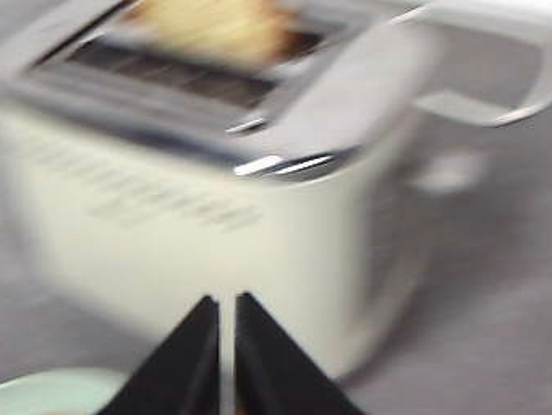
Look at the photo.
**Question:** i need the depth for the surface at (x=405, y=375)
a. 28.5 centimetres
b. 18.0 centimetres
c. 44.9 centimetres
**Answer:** c. 44.9 centimetres

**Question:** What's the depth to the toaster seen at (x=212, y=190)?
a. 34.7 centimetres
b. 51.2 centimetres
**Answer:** a. 34.7 centimetres

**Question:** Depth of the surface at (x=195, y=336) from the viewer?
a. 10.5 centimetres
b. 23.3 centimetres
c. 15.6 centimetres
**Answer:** a. 10.5 centimetres

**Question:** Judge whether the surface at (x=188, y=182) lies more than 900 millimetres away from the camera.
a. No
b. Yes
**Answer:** a. No

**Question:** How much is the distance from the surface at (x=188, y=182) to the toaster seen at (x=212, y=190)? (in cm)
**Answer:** 1.4 centimetres

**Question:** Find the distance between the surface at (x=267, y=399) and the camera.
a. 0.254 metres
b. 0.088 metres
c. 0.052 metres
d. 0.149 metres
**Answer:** b. 0.088 metres

